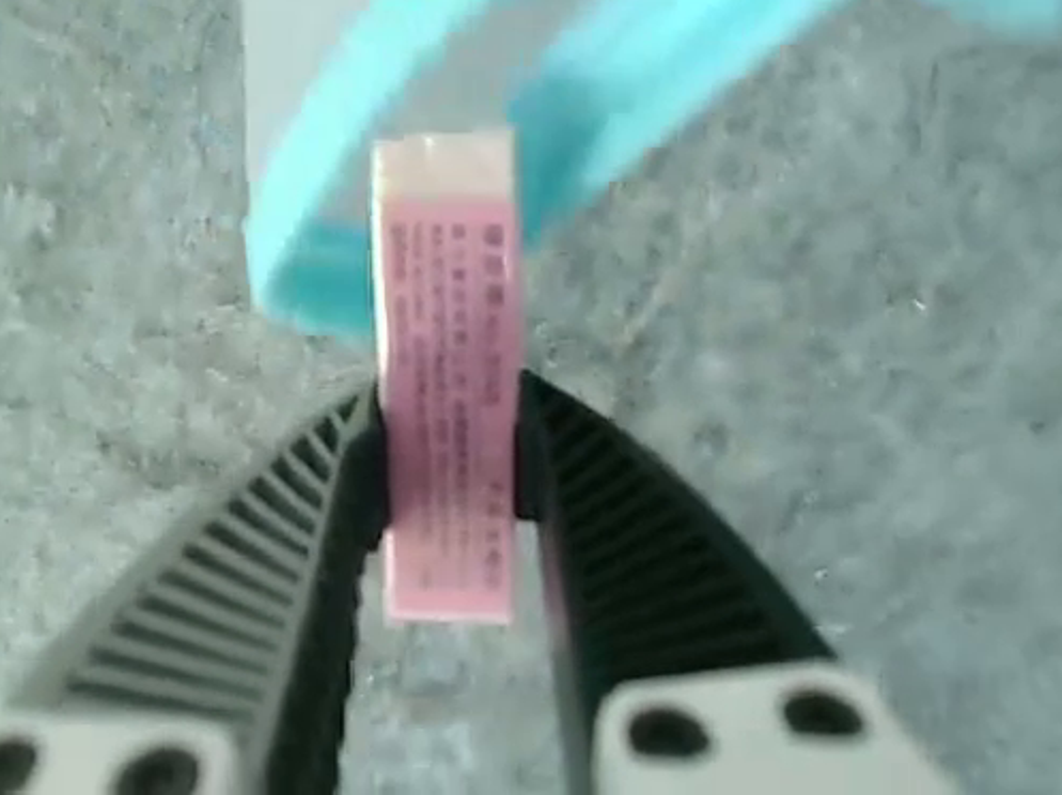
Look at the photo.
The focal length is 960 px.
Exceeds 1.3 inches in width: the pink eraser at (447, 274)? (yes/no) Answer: No
